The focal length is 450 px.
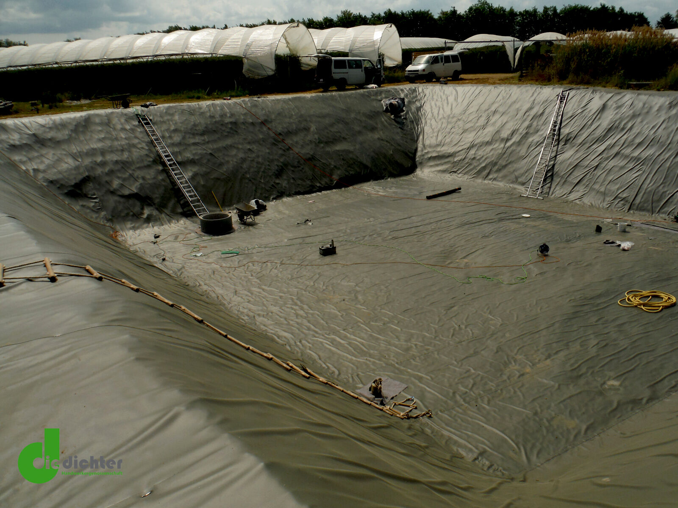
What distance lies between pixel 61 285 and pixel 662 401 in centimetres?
710

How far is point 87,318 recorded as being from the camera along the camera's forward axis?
13.7ft

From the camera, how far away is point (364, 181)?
54.1 ft

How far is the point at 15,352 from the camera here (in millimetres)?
3705

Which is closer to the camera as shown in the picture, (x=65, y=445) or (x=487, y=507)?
(x=65, y=445)

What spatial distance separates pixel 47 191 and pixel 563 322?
38.2 ft

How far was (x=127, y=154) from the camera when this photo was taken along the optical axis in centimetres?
1311

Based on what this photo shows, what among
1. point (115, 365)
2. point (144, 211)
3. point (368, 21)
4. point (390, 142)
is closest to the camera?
point (115, 365)

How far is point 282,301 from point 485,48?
1214 inches

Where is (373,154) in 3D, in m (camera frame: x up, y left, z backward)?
(3.75, -1.30, -17.03)

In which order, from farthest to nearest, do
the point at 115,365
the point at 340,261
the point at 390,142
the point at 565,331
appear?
the point at 390,142 → the point at 340,261 → the point at 565,331 → the point at 115,365

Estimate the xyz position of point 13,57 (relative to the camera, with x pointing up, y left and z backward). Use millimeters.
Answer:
(13886, 22993, -31891)

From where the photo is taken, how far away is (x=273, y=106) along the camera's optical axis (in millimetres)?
16500

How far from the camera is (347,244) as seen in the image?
10805 millimetres

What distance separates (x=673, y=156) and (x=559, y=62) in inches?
317

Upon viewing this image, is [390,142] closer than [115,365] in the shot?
No

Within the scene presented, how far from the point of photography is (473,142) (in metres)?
16.5

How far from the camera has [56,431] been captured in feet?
9.81

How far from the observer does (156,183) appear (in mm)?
13062

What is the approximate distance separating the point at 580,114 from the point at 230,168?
11220 mm

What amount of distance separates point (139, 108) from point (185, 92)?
8.81 m

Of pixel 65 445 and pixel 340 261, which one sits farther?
pixel 340 261

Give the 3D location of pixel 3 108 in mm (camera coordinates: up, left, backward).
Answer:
(5647, 13029, -17500)
